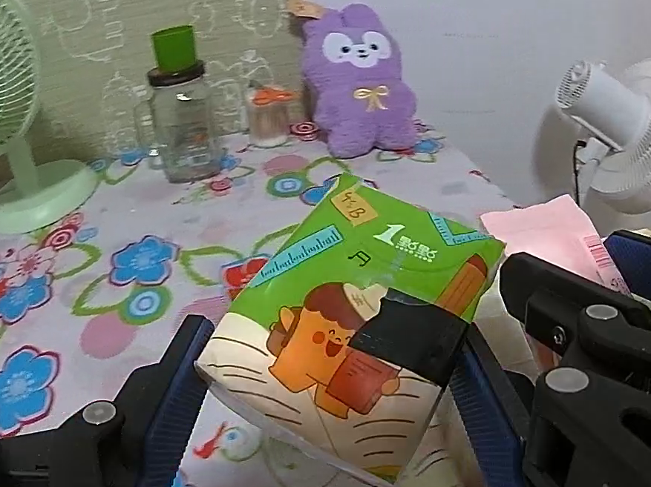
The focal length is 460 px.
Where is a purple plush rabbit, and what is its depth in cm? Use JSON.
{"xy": [361, 82], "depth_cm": 56.6}
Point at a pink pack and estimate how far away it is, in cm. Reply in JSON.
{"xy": [546, 230], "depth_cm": 14.3}
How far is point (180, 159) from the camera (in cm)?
53.8
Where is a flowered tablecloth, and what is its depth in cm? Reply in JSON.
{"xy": [41, 305], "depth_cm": 37.3}
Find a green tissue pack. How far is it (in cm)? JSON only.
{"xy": [361, 290], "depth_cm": 10.5}
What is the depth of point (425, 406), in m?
0.089
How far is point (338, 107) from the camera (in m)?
0.570
